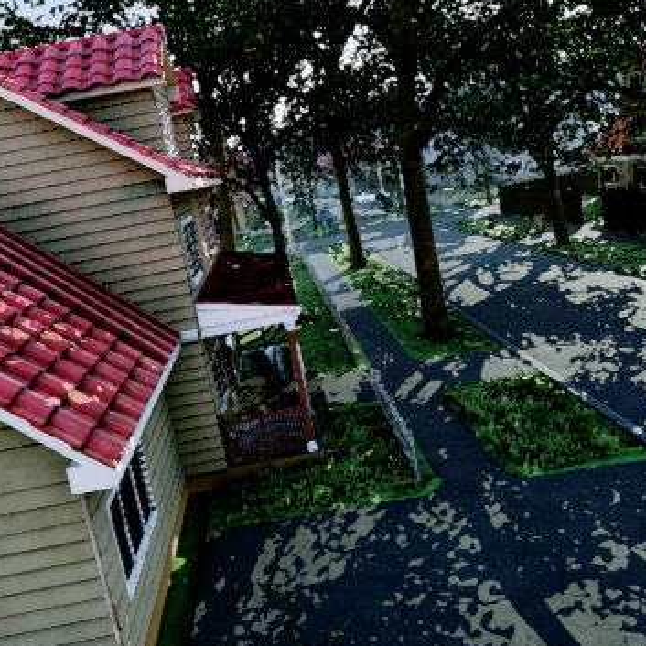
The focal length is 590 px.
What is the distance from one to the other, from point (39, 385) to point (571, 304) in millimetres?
18679

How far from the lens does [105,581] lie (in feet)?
23.2

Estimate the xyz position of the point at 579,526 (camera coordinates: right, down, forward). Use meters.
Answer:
(3.94, 3.09, 9.81)

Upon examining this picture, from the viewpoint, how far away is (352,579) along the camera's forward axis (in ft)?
30.3

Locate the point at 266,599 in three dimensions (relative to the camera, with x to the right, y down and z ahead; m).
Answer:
(-0.88, 4.01, 9.06)

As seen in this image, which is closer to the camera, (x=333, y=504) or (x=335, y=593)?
(x=335, y=593)

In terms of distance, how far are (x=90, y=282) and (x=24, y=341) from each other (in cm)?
363

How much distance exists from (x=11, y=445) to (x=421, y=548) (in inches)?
250

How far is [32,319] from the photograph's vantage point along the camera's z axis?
26.7 feet

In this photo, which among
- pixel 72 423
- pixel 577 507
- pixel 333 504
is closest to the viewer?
pixel 72 423

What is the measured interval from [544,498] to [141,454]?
267 inches

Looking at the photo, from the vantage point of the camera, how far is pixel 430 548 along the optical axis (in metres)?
9.75

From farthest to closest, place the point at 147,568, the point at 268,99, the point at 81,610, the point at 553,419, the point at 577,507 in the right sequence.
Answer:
the point at 268,99, the point at 553,419, the point at 577,507, the point at 147,568, the point at 81,610

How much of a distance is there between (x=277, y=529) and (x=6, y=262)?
645cm

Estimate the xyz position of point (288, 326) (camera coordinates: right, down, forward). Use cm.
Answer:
(-74, 2, 1174)

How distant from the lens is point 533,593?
8612mm

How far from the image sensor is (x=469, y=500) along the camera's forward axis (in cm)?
1086

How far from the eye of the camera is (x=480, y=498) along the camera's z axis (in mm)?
10859

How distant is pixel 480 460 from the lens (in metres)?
12.1

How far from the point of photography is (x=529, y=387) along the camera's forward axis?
15.1 meters

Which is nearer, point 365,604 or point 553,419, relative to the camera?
point 365,604

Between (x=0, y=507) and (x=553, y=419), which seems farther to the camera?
(x=553, y=419)

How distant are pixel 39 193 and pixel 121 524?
6271mm
